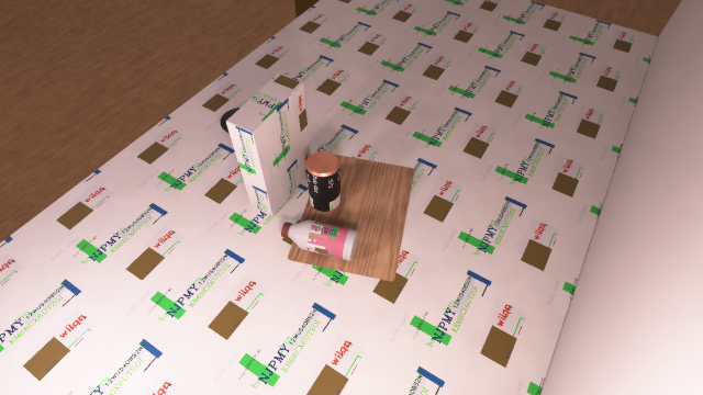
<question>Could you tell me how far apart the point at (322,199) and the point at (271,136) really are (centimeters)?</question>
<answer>approximately 17.1 centimeters</answer>
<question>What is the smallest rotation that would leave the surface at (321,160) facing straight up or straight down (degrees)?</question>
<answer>approximately 0°</answer>
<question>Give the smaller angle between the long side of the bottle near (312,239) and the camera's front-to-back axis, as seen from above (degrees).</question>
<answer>approximately 75°</answer>
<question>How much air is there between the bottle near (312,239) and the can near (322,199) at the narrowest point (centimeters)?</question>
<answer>approximately 4.8 centimeters</answer>
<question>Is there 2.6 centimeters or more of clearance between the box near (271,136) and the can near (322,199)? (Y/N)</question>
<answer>Y</answer>
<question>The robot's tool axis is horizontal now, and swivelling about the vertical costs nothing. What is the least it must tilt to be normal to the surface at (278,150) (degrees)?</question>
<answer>approximately 0°</answer>
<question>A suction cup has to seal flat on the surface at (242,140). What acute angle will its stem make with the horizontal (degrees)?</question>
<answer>approximately 0°</answer>
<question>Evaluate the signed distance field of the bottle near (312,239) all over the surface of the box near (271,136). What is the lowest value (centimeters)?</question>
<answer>approximately 5.1 centimeters</answer>
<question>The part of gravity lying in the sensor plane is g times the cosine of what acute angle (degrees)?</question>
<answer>approximately 53°</answer>
